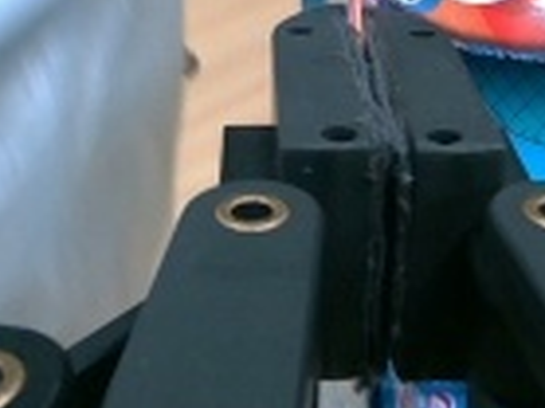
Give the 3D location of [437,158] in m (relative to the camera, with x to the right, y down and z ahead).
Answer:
(0.016, -0.004, 0.082)

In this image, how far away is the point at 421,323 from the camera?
8.9 centimetres

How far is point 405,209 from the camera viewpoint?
85 millimetres

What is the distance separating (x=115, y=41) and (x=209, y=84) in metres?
0.411

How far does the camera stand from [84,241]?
133 mm

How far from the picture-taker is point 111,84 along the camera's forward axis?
13.2cm

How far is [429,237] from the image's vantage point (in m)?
0.085

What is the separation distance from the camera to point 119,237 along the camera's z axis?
0.492 feet

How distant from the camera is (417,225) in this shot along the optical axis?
8.5 cm

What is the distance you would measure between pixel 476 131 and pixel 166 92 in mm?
88

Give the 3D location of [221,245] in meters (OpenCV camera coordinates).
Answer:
(-0.004, 0.003, 0.073)

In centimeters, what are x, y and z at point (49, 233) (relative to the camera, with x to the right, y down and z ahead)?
(-3.1, 0.4, 11.9)

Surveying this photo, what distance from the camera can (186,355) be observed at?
0.062m

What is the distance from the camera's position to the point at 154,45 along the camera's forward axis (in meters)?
0.151
